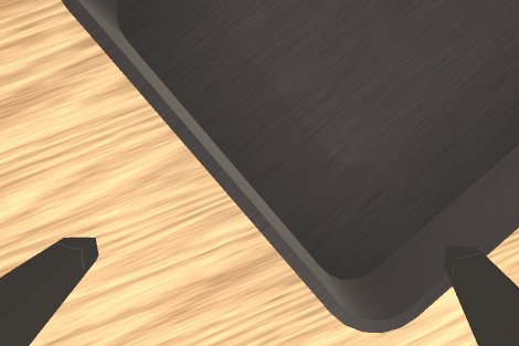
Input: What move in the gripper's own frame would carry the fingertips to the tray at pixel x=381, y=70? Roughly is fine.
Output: right 1 inch; up 1 inch; forward 3 inches
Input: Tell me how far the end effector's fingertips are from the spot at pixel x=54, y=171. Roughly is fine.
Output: roughly 4 inches
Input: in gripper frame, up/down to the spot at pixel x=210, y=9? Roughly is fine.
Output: up 2 inches
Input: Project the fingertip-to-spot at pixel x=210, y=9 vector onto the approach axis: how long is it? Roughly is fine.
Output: roughly 3 inches
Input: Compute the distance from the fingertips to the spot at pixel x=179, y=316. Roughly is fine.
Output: roughly 3 inches
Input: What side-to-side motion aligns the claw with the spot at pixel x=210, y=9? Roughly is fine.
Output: left 1 inch
